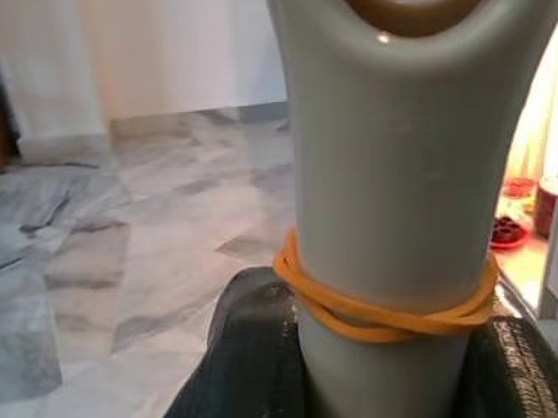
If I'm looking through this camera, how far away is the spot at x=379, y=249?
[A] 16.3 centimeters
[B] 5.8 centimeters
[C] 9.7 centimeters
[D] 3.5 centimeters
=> B
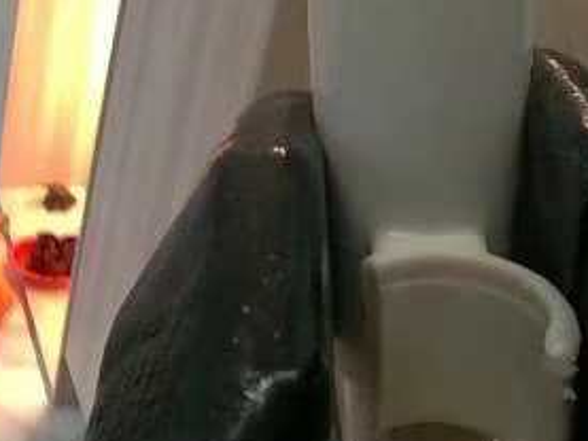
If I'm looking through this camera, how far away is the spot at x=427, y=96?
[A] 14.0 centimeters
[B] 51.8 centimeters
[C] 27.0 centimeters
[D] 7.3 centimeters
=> D
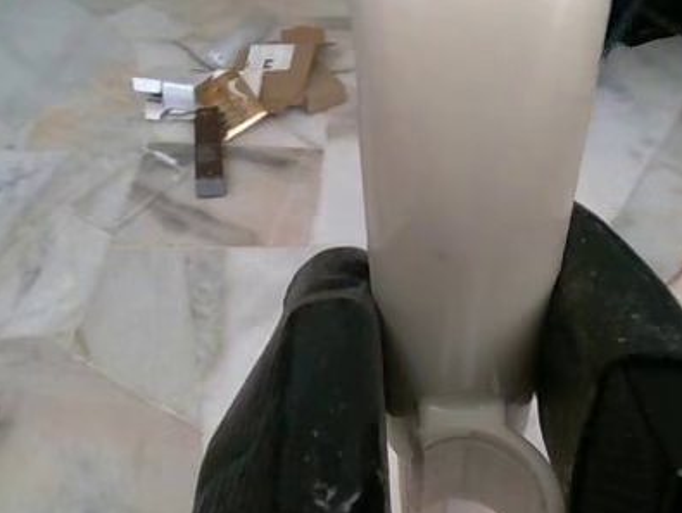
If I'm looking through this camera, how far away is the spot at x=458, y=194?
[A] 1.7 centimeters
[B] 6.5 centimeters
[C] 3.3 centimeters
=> B
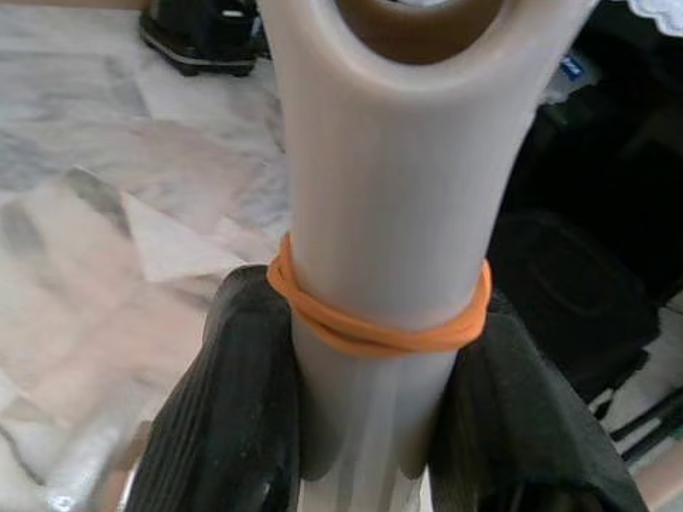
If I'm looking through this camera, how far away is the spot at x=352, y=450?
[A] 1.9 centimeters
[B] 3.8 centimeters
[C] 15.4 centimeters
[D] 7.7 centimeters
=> D
